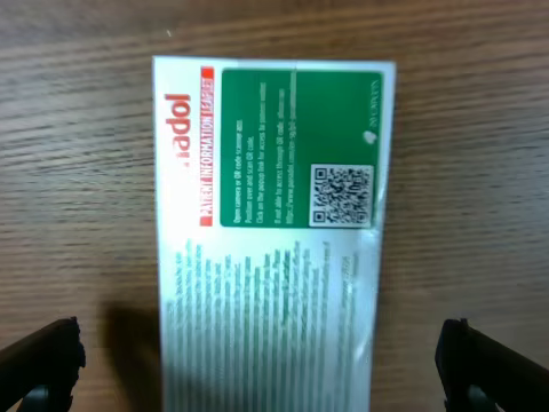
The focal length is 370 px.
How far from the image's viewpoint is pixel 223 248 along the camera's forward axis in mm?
84

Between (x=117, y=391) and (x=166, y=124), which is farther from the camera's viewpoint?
(x=117, y=391)

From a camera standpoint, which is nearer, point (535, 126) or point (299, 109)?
point (299, 109)

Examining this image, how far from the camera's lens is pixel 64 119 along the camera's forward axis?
10.1 centimetres

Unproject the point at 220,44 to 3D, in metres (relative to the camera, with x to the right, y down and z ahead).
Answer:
(-0.015, -0.045, 0.102)

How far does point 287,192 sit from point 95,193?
0.193ft

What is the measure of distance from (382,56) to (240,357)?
8.9cm

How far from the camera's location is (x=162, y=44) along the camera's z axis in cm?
10.1

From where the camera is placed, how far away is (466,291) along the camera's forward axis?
4.63 inches

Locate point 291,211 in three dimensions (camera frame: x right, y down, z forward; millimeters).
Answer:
(4, 1, 83)

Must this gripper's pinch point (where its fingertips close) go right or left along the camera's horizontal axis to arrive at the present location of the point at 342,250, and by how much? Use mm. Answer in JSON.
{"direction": "right", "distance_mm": 20}

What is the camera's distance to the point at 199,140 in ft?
0.264

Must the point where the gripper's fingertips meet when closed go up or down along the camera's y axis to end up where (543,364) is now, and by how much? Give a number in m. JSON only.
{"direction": "down", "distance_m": 0.018}

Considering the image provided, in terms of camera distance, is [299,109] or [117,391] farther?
[117,391]

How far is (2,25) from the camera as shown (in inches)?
3.82

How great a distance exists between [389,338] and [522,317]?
44 millimetres

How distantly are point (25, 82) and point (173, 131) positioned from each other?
0.053 m

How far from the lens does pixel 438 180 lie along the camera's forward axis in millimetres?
112

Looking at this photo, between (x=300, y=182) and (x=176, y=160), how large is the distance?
28 millimetres

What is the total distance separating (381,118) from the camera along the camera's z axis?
0.081 m

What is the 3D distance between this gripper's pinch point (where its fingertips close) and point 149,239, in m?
0.042

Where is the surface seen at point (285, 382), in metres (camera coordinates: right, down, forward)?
(0.002, 0.042, 0.088)

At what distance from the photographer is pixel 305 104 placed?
3.14 inches

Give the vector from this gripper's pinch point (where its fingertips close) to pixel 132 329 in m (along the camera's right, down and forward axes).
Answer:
(-0.039, 0.003, 0.015)

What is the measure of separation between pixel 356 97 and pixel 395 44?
1.53 inches
